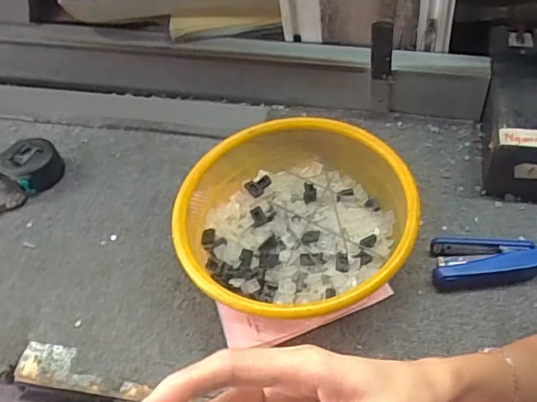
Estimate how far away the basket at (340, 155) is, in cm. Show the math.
Edges: (171, 218), (420, 218)
Actual size ≈ 25.7 cm
Size in pixels = 420 - 171 = 249 px
Focal length ≈ 520 px
Distance = focal length × actual size / size in pixels = 520 × 25.7 / 249 = 53.7 cm
